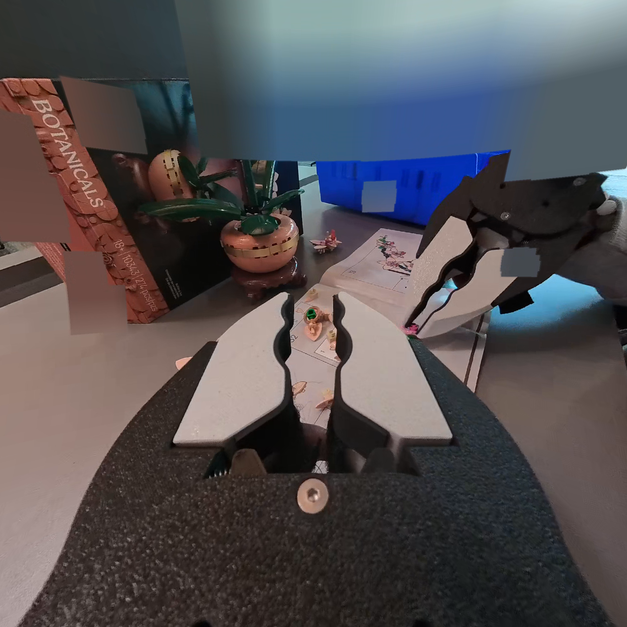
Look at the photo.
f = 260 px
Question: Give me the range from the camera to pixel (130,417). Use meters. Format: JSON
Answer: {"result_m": 0.190}

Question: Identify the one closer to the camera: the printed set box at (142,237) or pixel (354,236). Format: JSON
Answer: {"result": "printed set box at (142,237)"}

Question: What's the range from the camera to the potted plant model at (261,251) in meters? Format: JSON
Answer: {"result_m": 0.253}

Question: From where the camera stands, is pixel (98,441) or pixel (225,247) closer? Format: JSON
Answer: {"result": "pixel (98,441)"}

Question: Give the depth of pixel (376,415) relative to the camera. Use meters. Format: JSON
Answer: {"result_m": 0.068}

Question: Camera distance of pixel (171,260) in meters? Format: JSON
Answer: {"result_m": 0.268}

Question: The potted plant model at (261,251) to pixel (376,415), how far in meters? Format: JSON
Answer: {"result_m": 0.214}

